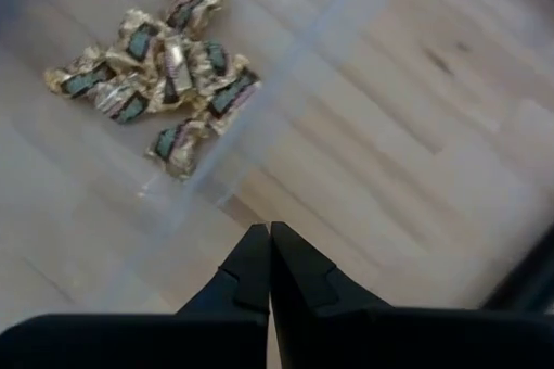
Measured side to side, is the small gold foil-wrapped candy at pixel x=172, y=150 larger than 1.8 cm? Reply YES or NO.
YES
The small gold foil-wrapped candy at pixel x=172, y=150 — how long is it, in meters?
Approximately 0.043 m.
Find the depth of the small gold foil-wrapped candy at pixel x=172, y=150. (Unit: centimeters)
Roughly 25.6 cm from the viewpoint.
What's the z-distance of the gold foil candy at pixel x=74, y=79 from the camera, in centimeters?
The depth is 26.0 cm.
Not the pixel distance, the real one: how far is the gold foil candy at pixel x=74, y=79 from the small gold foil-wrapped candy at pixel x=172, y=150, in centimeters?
Just about 9.1 cm.
